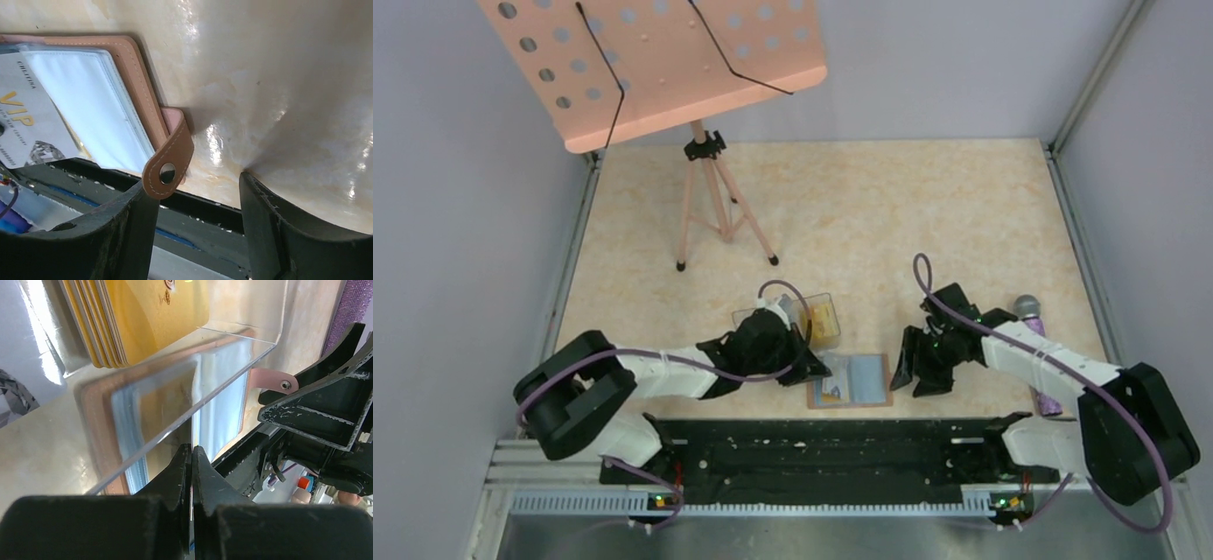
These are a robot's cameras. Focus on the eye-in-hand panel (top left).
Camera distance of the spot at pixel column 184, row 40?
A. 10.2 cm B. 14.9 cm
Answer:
A.
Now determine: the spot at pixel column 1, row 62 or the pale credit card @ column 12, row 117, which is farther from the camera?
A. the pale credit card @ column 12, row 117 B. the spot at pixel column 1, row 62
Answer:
A.
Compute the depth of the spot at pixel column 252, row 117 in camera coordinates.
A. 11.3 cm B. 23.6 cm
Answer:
A.
